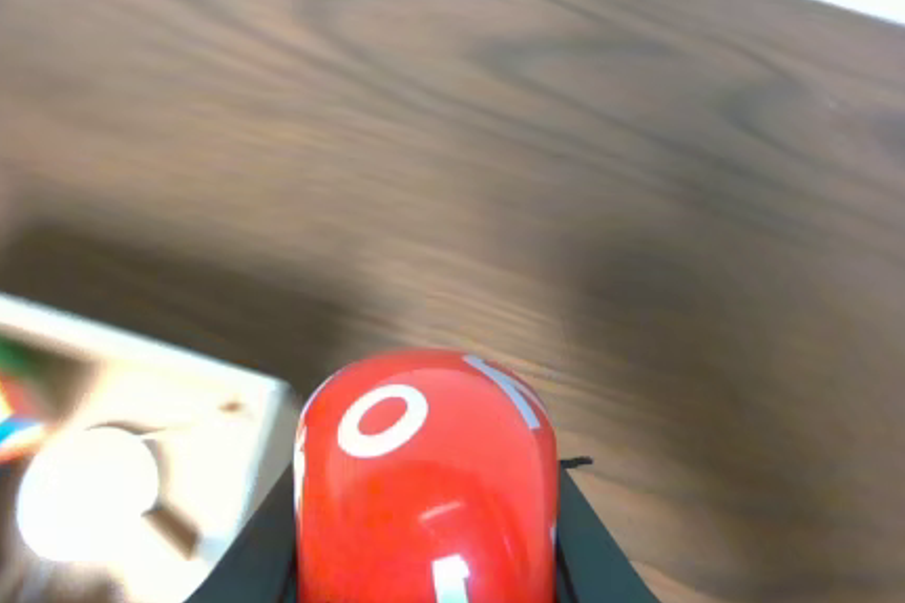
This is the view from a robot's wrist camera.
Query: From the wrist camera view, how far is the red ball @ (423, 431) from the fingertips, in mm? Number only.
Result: 29
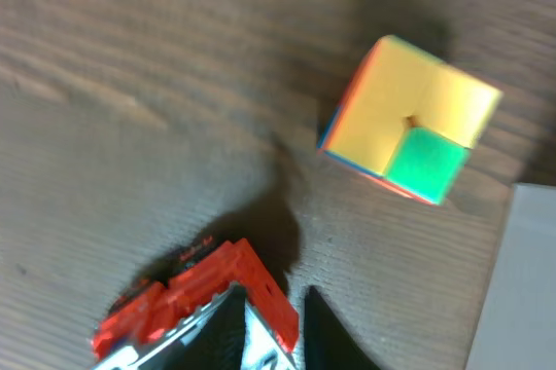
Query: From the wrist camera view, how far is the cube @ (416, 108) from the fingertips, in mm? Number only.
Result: 90
